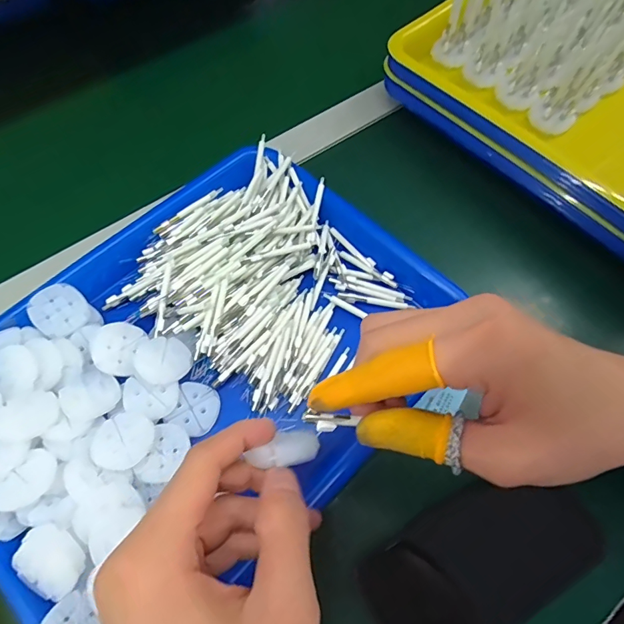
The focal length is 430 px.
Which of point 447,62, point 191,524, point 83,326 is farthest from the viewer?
point 447,62

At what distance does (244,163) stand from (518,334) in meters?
0.28

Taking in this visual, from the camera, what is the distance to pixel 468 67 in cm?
39.4

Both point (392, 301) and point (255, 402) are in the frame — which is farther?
point (392, 301)

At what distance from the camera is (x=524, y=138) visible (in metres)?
0.34

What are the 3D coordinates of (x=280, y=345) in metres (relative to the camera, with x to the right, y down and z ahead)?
(-0.022, 0.023, 0.299)

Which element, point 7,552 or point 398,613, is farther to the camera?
point 398,613

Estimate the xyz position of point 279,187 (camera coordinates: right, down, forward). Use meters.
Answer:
(-0.027, -0.104, 0.364)

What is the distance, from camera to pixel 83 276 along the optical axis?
316mm

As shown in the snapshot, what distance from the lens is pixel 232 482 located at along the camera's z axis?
0.20 meters

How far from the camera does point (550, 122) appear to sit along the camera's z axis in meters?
0.37

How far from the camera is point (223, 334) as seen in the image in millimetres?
306

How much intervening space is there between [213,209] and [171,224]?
0.03 meters

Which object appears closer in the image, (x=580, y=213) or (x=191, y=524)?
(x=191, y=524)

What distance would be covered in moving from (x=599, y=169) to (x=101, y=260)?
0.59 meters

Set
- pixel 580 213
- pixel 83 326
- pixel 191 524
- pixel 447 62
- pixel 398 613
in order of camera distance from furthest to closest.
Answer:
pixel 398 613 > pixel 447 62 > pixel 580 213 > pixel 83 326 > pixel 191 524

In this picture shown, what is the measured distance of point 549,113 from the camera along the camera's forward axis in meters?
0.37

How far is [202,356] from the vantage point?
0.972 ft

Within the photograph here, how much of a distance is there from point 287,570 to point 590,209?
328 millimetres

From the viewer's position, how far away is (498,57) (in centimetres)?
37.7

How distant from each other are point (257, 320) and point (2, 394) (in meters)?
0.17

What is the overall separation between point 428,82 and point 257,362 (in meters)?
0.27

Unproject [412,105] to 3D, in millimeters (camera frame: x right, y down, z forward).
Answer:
(91, -187, 398)
